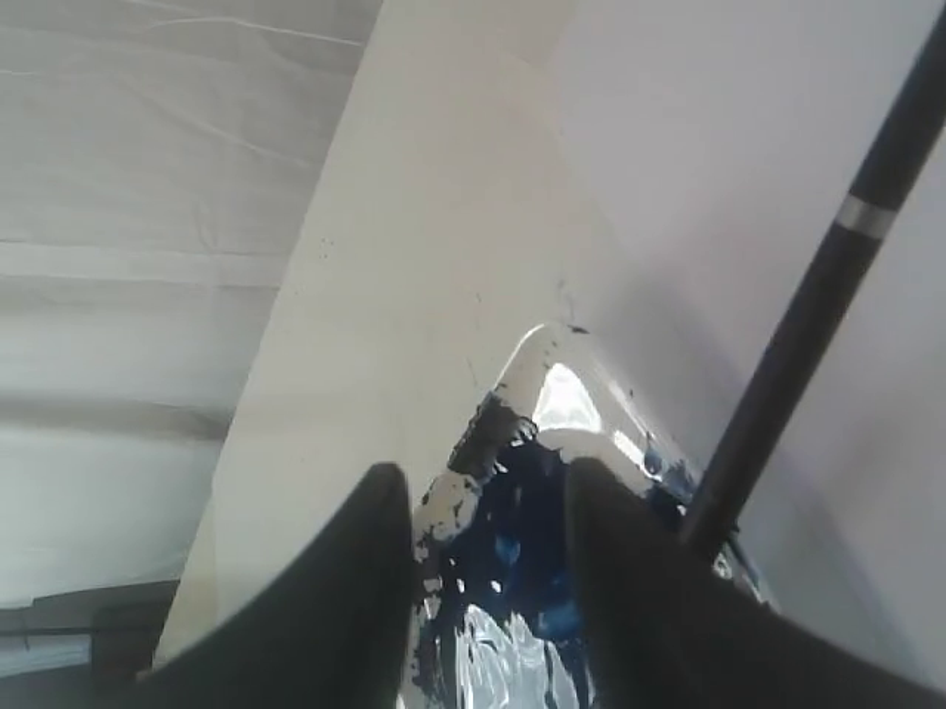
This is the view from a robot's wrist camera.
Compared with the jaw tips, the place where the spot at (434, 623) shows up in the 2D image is lower.
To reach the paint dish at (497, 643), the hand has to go right.
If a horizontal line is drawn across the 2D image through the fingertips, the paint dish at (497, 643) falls below it.
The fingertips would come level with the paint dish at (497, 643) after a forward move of 141mm.
